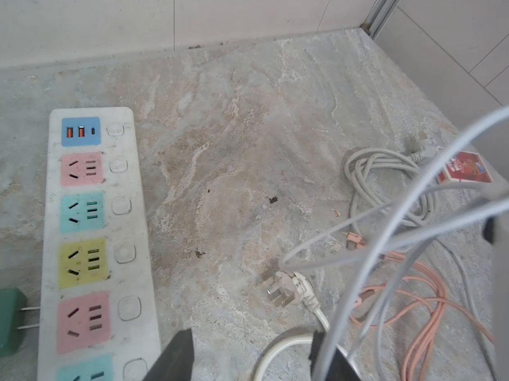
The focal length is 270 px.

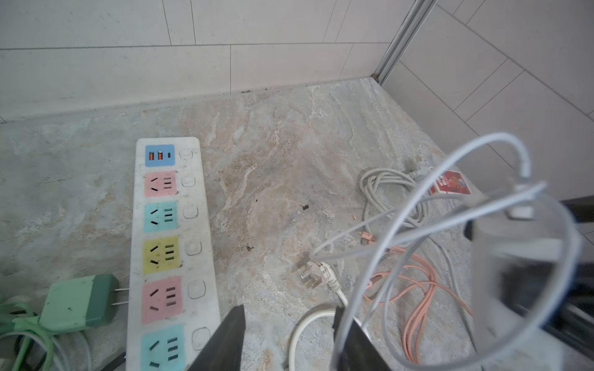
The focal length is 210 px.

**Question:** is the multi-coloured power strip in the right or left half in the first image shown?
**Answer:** left

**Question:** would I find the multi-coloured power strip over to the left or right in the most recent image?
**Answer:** left

